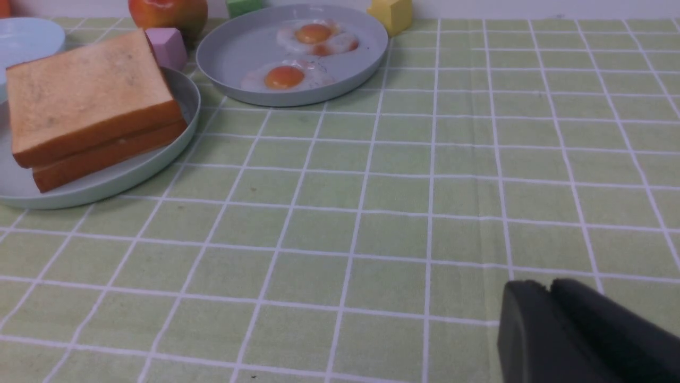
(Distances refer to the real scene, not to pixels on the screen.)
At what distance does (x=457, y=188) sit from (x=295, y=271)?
0.13 metres

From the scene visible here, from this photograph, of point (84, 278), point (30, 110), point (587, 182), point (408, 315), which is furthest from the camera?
point (30, 110)

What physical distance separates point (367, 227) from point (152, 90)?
199mm

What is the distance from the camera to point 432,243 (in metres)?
0.30

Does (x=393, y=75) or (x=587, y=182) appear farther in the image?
(x=393, y=75)

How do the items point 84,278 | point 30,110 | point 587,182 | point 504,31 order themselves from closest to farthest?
point 84,278
point 587,182
point 30,110
point 504,31

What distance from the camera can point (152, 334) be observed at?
10.61 inches

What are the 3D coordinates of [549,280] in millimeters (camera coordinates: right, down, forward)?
(115, 46, 279)

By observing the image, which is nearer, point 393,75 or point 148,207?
point 148,207

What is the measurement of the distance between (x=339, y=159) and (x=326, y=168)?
0.01m

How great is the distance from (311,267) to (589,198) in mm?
191

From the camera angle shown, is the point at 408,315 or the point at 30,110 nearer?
the point at 408,315

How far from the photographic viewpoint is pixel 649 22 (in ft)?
1.63

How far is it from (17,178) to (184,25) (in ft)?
0.73

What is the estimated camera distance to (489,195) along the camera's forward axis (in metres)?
0.33

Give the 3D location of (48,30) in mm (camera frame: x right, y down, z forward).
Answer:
(-344, -193, 550)

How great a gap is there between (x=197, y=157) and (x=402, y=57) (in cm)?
22.7

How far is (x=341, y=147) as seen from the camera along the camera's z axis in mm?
382

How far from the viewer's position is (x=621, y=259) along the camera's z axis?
11.24 inches

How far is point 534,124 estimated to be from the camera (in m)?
0.39

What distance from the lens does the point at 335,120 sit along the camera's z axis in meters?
0.41

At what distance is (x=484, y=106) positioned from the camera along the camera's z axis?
41.0 centimetres

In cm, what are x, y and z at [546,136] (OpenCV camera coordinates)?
(15.1, -4.9, 37.4)
